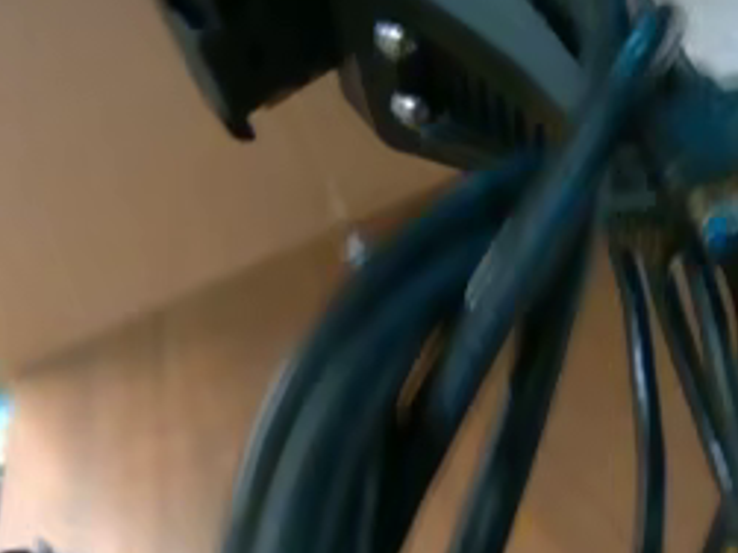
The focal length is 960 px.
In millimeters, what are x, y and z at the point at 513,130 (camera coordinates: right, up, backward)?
(26, 27, -173)

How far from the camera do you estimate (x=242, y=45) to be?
0.601 ft

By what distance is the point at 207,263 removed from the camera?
3.457 feet

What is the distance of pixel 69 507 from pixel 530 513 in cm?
39.5

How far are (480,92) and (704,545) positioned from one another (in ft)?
1.299

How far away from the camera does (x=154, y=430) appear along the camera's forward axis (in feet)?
2.761

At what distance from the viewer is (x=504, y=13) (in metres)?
0.154

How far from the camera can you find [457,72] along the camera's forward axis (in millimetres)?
177

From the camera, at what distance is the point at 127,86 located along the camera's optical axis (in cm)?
96.3

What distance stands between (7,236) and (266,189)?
268mm

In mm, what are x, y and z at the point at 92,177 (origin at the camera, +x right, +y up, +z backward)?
(-281, 101, -991)

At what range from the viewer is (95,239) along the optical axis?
101.6cm

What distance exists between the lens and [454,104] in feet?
0.609

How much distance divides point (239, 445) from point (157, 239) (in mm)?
332

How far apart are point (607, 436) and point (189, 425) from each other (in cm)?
37.1

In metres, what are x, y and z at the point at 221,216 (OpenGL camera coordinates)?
(-0.156, 0.065, -1.037)

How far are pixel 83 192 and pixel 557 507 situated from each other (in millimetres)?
616

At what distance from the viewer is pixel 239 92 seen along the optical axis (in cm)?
19.6
